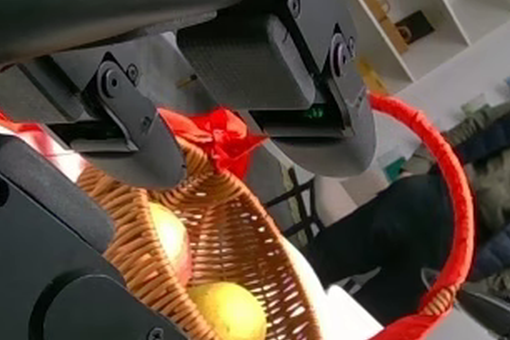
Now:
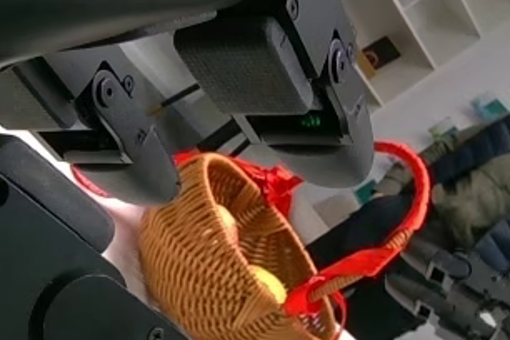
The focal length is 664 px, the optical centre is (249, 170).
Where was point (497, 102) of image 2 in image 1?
out of view
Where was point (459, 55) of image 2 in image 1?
[494, 31]
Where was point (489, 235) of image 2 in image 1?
out of view
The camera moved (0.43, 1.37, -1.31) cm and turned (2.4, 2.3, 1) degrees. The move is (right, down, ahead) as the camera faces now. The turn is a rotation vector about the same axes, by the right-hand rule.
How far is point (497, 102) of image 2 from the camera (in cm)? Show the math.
In image 1: out of view, so can't triangulate
Depth by eye ≈ 368.8 cm
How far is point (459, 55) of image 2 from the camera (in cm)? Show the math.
In image 1: (494, 31)
Lens distortion: small
Without the rotation = (494, 31) rotated by (-2.4, -2.3, -1) degrees = (460, 58)
Disparity in y = 58 − 55 = 3 px, too small to triangulate
Depth by eye ≈ 408.1 cm
